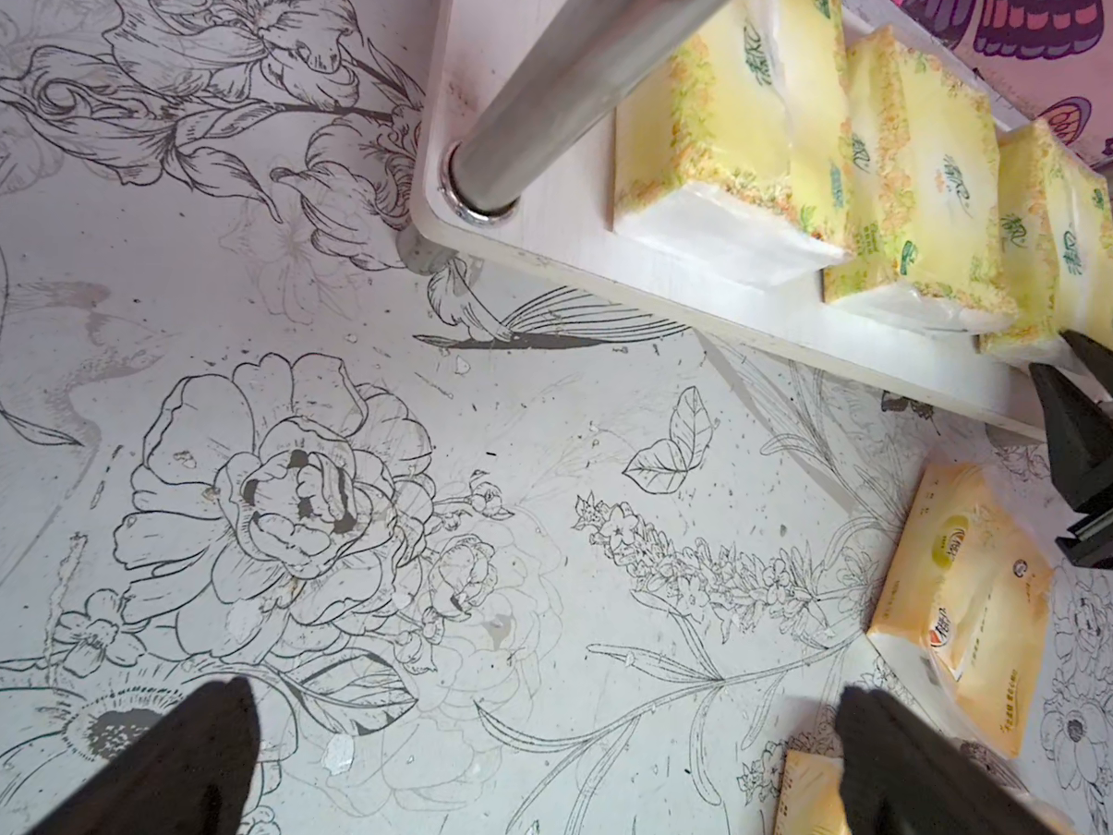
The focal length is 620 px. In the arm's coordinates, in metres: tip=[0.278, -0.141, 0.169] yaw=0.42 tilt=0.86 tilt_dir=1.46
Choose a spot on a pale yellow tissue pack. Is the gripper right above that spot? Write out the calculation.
Pale yellow tissue pack: at (919, 277)
Spot straight below the gripper: (333, 613)
Offset right in the picture: about 0.227 m
Offset up in the picture: about 0.132 m
Picture right, in the arm's axes = (cos(yaw), sin(yaw)) = (cos(0.42), sin(0.42)) = (0.913, 0.408)
Picture up, in the arm's axes = (-sin(yaw), cos(yaw)) = (-0.408, 0.913)
Move = offset right * picture right + offset up * picture up = 0.227 * (0.913, 0.408) + 0.132 * (-0.408, 0.913) = (0.153, 0.213) m
Goal = tip + move = (0.278, -0.141) + (0.153, 0.213) = (0.431, 0.072) m
Distance to move = sqrt(0.153^2 + 0.213^2) = 0.262 m
Lined up (within 0.02 m)? 0.262 >= 0.02, so no
